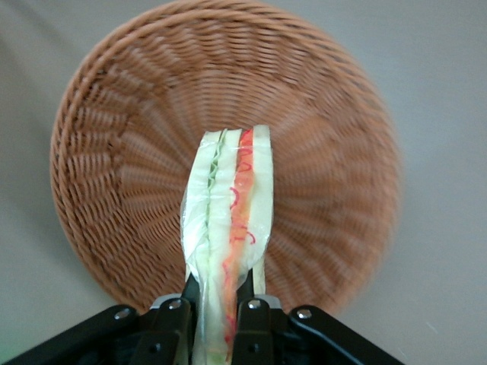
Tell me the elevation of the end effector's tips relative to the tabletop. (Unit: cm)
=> 13.9 centimeters.
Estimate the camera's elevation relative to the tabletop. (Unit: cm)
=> 28.1 centimeters.
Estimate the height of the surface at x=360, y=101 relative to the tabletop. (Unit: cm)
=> 5.3 centimeters.
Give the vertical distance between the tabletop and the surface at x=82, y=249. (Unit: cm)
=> 5.9 centimeters.
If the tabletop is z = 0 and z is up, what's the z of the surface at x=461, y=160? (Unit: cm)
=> 0.0 centimeters.
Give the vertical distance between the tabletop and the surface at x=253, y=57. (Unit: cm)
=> 2.4 centimeters.
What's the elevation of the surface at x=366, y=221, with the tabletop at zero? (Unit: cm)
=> 4.2 centimeters.
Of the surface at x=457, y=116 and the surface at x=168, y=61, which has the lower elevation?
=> The surface at x=457, y=116.
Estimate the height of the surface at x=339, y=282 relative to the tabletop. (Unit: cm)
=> 4.9 centimeters.
